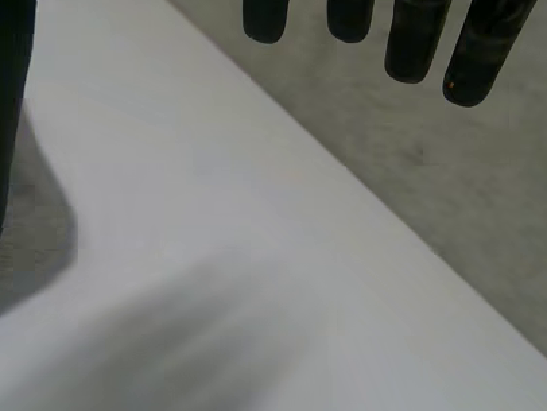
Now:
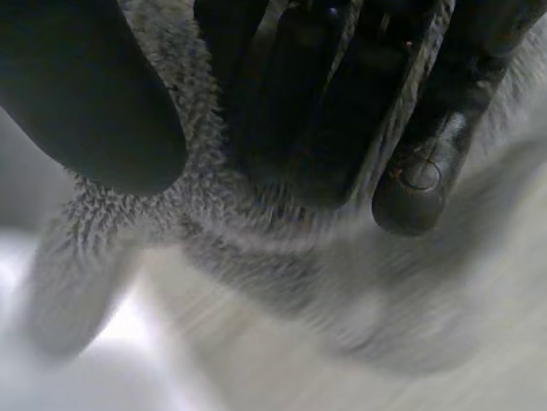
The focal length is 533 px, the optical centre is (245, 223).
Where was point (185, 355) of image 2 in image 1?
[267, 108]
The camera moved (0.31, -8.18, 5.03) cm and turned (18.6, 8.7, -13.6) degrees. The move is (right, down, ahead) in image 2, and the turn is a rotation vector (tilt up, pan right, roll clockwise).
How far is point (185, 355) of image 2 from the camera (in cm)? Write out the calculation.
Match in image 1: (267, 108)
Lens distortion: small
With the camera's turn undone = (267, 108) rotated by (-18.6, -8.7, 13.6) degrees = (192, 280)
Disparity in y = 280 - 355 = -75 px
Pixels from centre = 280 - 223 = 57 px
Depth = (focal length × move down - pixels from centre × move ahead) / disparity = (533 × (-8.18) - 57 × 5.03) / (-75) = (-4359.94 - 286.71) / (-75) = -4646.65 / (-75) = 62.0 cm
